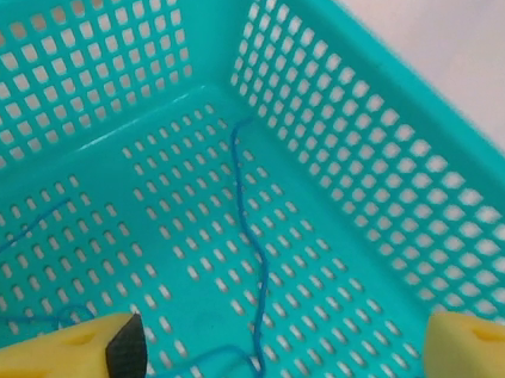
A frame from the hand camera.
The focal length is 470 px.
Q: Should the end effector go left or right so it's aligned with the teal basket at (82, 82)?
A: left
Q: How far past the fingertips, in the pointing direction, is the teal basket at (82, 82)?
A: 19.6 cm
